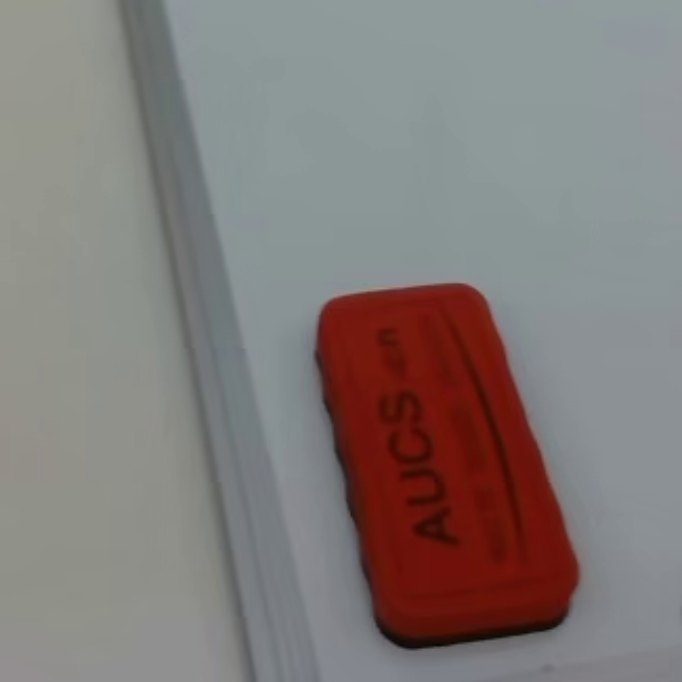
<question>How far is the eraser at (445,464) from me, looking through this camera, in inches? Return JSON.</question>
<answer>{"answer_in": 14.9}</answer>
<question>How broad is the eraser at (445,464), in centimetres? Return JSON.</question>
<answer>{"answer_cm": 5.8}</answer>
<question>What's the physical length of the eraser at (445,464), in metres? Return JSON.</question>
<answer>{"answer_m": 0.111}</answer>
